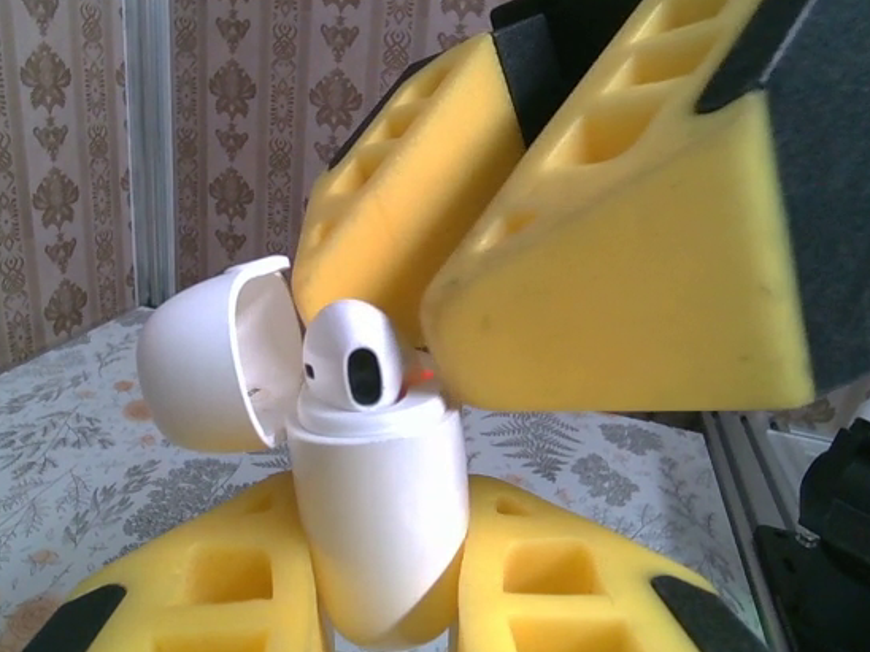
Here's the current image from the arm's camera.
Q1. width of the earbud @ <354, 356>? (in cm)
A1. approx. 1.2 centimetres

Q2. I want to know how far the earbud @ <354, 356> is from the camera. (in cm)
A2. approx. 6.7 centimetres

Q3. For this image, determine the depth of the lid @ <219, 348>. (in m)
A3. approx. 0.065 metres

